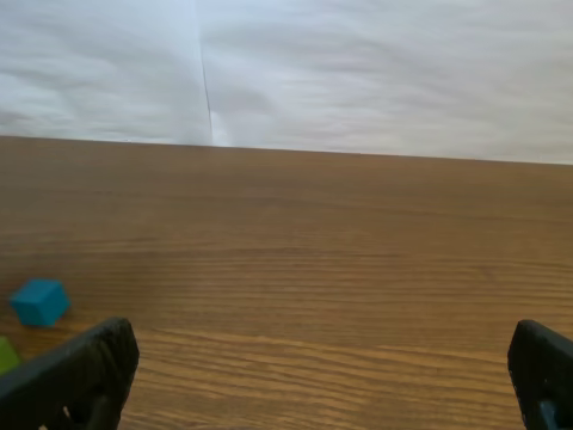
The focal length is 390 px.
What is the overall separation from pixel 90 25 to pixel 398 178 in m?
0.501

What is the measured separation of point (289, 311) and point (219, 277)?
8.2 centimetres

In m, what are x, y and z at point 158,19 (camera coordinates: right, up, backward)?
(-0.181, 0.278, -0.574)

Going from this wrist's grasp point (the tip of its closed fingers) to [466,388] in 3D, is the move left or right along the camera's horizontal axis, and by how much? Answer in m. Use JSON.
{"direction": "right", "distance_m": 0.121}

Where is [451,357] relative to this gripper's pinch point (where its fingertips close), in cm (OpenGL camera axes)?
(12.0, -8.0, -19.4)

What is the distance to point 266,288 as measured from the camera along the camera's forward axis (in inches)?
14.45

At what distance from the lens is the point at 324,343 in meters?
0.310

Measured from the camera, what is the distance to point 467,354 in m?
0.294

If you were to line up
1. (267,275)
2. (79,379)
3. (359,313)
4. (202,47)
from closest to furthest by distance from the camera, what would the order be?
(79,379) → (359,313) → (267,275) → (202,47)

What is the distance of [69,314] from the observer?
1.147ft

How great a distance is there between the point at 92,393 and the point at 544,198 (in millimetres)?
563

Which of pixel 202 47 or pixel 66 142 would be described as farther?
pixel 66 142

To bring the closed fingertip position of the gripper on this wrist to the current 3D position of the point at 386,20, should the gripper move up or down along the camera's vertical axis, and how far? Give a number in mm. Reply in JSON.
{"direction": "up", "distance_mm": 293}

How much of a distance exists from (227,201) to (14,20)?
0.437 m

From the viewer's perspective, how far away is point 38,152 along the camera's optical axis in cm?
65.6

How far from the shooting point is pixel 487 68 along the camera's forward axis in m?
0.524

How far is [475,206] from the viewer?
48.2 cm

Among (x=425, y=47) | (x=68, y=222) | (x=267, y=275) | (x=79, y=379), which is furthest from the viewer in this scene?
(x=425, y=47)

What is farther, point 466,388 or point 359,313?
point 359,313

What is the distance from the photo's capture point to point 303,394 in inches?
10.77

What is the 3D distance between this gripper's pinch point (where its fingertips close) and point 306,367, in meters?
0.211

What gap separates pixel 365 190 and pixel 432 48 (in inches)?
8.59

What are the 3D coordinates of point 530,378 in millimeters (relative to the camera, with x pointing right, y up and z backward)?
(55, -37, -83)

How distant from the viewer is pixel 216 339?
1.046 ft

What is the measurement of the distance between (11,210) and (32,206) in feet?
0.074

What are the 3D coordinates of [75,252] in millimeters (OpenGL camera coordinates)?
(-218, -39, -425)

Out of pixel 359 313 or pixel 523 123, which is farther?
pixel 523 123
